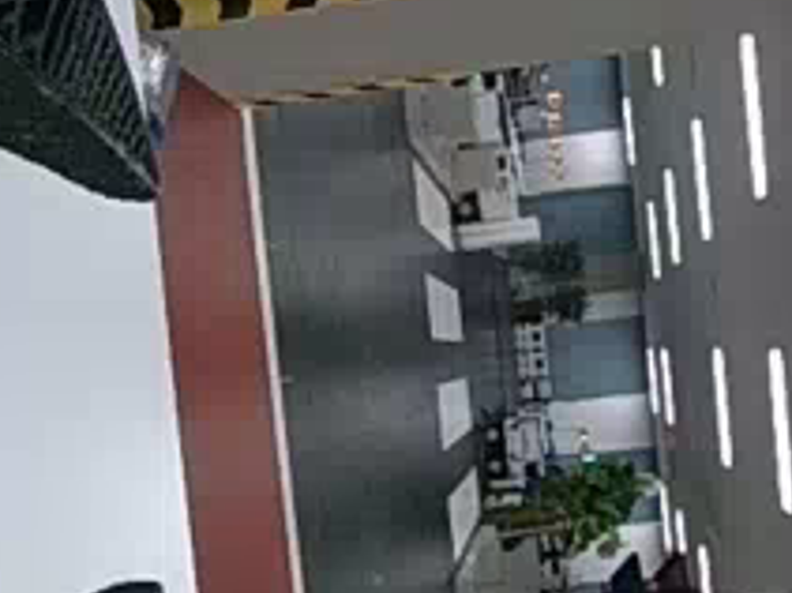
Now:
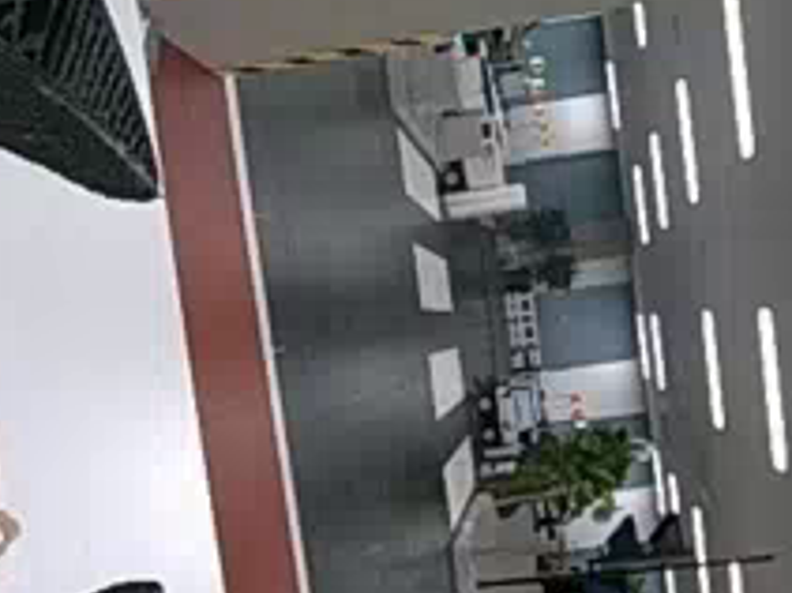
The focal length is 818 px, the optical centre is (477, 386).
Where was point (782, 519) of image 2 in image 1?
[789, 560]
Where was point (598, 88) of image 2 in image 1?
[614, 123]
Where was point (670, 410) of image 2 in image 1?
[677, 446]
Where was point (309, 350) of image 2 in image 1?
[317, 380]
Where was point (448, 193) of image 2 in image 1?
[462, 224]
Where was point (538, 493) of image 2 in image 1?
[543, 526]
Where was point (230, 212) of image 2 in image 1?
[242, 240]
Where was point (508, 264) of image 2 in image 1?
[520, 295]
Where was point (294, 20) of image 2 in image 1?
[312, 55]
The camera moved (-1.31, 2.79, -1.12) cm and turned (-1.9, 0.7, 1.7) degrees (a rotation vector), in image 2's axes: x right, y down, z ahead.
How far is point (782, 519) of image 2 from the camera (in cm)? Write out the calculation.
Same point in image 1: (789, 560)
Lens distortion: small
Corrected for the turn = (789, 560) rotated by (1.9, -0.7, -1.7) degrees = (780, 522)
Disparity in y = 522 - 519 = 3 px, too small to triangulate
Estimated depth: about 657.2 cm
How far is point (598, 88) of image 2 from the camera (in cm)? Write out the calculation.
Same point in image 1: (614, 123)
Lens distortion: small
Corrected for the turn = (614, 123) rotated by (1.9, -0.7, -1.7) degrees = (597, 89)
Disparity in x = 597 - 598 = -1 px, too small to triangulate
Estimated depth: about 910.4 cm
